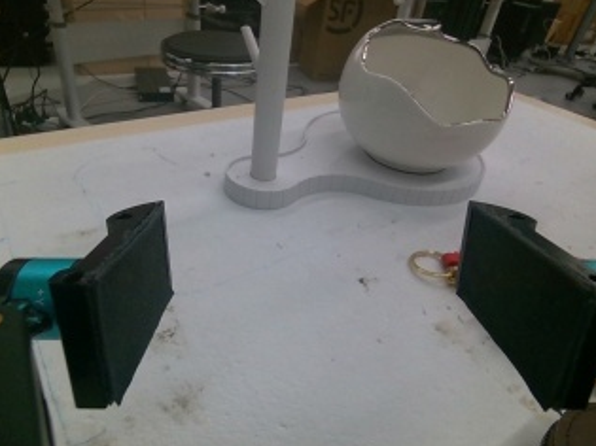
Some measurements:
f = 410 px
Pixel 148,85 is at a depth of 206.5 centimetres.
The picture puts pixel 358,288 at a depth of 24.7 centimetres.
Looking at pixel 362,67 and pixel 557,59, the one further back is pixel 557,59.
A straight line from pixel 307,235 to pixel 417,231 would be 8.4 centimetres long.
